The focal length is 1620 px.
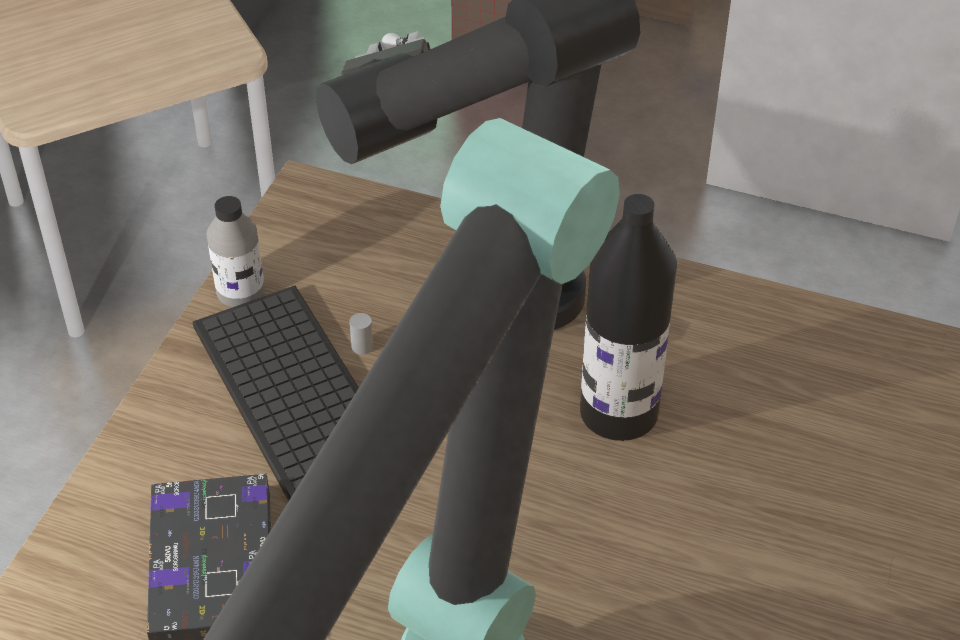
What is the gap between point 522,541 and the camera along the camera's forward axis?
1.685 m

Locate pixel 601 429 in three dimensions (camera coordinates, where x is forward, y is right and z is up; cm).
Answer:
(177.4, 13.3, -12.0)

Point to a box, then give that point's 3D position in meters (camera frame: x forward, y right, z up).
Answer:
[201, 549], at (1.635, -0.282, -0.232)

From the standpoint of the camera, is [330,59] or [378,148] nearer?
[378,148]

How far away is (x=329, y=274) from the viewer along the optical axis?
195.7 centimetres

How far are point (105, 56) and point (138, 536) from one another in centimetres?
117.7

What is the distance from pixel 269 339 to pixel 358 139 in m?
0.294

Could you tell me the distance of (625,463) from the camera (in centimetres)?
175.6

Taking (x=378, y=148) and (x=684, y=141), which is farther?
(x=684, y=141)

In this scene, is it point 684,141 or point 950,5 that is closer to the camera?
point 950,5

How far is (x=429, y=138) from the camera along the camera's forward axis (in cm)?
320.3

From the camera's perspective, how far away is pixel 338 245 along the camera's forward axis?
6.534 ft

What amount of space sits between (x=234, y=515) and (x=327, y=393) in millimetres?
201

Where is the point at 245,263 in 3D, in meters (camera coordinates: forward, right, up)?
(1.871, -0.271, 0.065)

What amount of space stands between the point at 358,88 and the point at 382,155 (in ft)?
4.851

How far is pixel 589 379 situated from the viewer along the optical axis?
1738 millimetres

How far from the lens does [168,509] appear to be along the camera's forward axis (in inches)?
65.75

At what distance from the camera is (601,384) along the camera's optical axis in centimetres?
172.3
